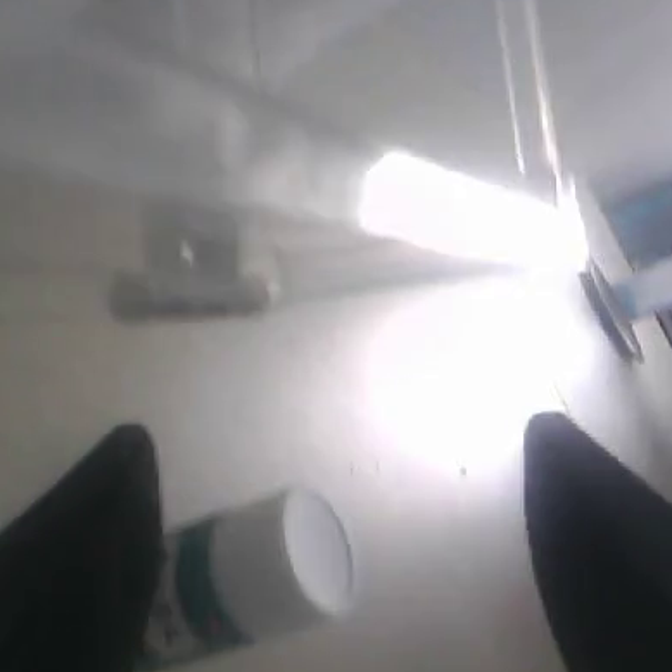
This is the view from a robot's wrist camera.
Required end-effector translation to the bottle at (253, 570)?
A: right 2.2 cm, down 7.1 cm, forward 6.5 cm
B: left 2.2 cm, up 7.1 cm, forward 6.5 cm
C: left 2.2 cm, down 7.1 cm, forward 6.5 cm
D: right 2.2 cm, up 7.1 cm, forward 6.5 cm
C
